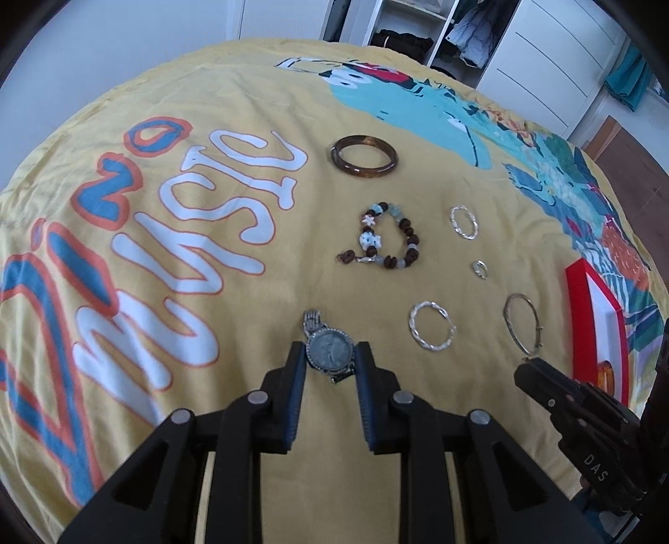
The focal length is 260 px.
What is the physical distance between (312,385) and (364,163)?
0.227 meters

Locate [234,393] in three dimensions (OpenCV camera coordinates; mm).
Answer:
(-52, 59, 122)

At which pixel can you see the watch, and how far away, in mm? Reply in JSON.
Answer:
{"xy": [329, 352], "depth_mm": 117}

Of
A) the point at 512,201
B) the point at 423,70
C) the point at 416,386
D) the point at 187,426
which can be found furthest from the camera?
the point at 423,70

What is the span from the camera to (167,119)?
0.229m

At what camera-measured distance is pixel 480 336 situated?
185mm

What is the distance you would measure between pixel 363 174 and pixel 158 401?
25.7 centimetres

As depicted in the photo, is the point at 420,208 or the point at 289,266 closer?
the point at 289,266

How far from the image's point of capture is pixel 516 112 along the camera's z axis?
0.956m

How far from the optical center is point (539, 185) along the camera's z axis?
393 mm

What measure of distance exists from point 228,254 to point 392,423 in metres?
0.143

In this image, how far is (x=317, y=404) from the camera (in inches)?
5.20

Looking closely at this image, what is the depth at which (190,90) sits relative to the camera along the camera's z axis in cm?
27.9

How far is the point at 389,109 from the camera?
35.6 centimetres

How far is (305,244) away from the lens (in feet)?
0.615

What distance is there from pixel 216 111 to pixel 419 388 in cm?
36.5

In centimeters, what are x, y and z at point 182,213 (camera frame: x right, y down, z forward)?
(-11.4, -5.3, 16.8)

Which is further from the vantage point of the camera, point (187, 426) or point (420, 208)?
point (420, 208)
